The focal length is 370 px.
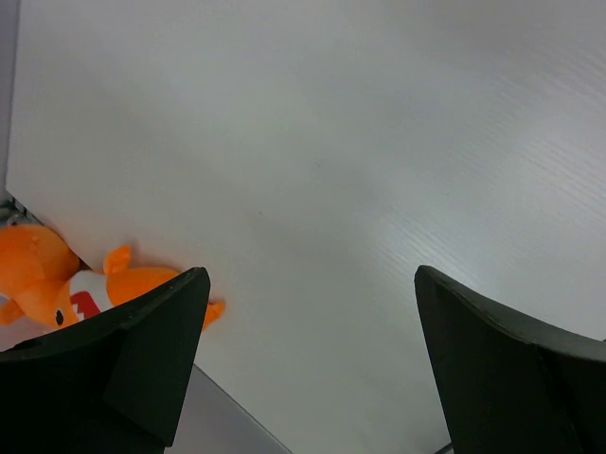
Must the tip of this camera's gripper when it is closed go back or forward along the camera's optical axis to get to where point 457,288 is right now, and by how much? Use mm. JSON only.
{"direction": "back", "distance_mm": 35}

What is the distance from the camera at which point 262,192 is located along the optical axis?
1.244 ft

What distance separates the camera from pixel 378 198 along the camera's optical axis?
0.329 metres

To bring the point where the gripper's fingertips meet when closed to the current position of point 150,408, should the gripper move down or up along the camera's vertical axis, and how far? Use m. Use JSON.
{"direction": "down", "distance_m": 0.028}

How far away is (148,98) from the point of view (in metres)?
0.405

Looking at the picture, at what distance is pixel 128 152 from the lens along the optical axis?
0.444 metres

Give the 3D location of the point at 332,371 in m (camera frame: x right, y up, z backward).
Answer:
(0.028, -0.161, -0.415)

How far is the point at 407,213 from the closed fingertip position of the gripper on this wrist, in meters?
0.196

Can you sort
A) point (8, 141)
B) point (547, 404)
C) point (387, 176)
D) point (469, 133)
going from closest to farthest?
1. point (547, 404)
2. point (469, 133)
3. point (387, 176)
4. point (8, 141)

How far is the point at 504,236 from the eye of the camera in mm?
295

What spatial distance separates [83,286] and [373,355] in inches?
14.12

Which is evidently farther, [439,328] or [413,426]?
[413,426]

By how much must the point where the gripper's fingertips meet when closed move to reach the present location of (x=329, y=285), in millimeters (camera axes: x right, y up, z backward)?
(22, -40, -231)

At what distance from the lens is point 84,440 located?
0.073m

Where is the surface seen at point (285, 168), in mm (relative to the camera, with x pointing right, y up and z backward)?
(-22, 57, -360)

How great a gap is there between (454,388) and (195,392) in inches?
20.68

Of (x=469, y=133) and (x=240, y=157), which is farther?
(x=240, y=157)

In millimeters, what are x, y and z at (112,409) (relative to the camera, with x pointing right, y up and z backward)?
(-42, -39, -79)

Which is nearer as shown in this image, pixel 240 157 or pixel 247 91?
pixel 247 91

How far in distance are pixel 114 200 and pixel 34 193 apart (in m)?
0.178

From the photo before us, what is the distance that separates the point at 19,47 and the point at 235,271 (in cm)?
40.4

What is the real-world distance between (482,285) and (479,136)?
0.125m

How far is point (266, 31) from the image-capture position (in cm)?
32.5

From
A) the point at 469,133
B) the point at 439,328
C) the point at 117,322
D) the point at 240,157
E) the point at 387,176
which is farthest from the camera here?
the point at 240,157

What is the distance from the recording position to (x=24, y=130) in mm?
520

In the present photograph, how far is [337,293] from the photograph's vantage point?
1.244 feet

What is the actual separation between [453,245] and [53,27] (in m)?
0.508
